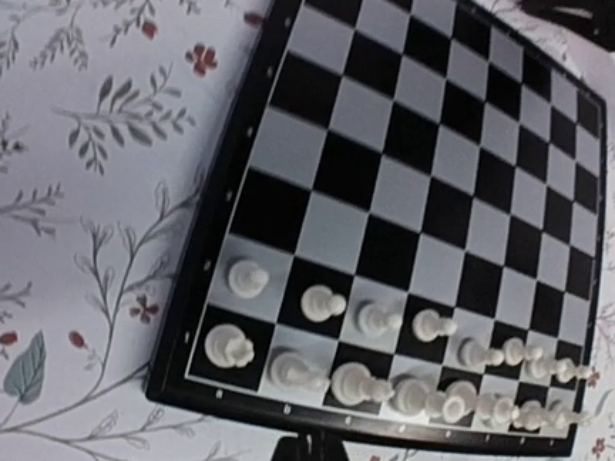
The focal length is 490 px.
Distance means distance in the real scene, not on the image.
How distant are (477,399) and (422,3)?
235 millimetres

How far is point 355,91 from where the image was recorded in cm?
24.2

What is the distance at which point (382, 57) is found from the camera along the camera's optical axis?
252 mm

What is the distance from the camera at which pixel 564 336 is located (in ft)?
0.930

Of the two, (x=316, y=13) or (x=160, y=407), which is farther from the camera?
(x=316, y=13)

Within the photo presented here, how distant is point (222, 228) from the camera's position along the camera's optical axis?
206 millimetres

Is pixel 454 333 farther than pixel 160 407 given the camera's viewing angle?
Yes

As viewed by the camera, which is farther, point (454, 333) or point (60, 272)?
point (454, 333)

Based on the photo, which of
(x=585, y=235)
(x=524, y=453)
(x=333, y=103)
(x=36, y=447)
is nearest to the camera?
(x=36, y=447)

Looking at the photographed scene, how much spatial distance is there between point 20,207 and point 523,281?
0.272m

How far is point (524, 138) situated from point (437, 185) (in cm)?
8.7

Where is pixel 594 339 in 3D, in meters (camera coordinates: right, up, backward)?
(0.219, -0.085, -0.322)

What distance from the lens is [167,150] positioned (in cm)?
21.6

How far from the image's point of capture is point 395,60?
0.839ft

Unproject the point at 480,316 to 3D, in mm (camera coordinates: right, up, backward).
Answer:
(96, -48, -255)

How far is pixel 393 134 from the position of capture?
248 mm

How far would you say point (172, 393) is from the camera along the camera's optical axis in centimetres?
18.8

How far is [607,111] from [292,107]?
0.974 ft

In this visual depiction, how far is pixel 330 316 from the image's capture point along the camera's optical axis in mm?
220

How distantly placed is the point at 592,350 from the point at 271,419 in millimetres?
262

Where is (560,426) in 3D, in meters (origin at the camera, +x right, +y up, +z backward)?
(0.166, -0.131, -0.274)

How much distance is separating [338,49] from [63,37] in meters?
0.140

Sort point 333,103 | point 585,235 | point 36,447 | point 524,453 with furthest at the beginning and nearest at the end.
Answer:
point 585,235 → point 524,453 → point 333,103 → point 36,447
